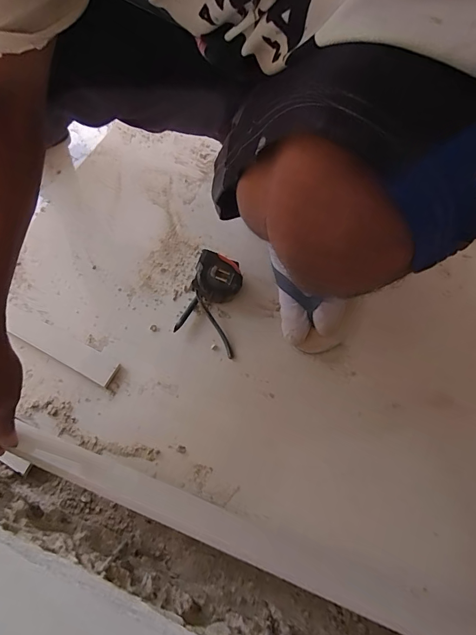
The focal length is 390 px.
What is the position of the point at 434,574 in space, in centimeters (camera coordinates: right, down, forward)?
(21.1, 27.6, 45.2)

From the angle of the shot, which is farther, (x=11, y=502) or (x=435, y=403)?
(x=435, y=403)

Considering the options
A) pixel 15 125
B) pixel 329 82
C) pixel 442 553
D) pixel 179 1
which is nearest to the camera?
pixel 329 82

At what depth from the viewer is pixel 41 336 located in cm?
55.8

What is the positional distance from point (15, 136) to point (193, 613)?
19.69 inches

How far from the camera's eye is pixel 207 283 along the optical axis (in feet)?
1.784

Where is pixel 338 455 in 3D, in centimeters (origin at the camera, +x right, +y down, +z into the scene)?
(12.3, 16.9, 49.8)

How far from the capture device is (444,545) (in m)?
0.471

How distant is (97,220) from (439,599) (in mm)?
679

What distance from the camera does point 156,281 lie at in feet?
1.949

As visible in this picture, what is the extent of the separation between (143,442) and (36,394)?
0.537ft

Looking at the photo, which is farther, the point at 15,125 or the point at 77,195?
the point at 77,195

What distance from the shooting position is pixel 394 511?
0.484 metres

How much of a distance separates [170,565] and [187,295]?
0.340 metres

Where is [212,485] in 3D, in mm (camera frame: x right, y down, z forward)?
(-31, 198, 472)

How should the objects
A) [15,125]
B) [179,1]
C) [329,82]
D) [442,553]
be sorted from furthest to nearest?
[442,553] > [15,125] > [179,1] > [329,82]

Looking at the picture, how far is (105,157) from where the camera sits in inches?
28.16

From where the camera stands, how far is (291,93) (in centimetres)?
17.7

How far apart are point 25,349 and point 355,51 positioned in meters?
0.545

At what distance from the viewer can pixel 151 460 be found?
1.592 ft

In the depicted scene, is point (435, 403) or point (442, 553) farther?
point (435, 403)

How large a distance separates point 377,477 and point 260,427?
15.0 centimetres

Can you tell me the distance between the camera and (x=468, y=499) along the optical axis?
0.502 meters
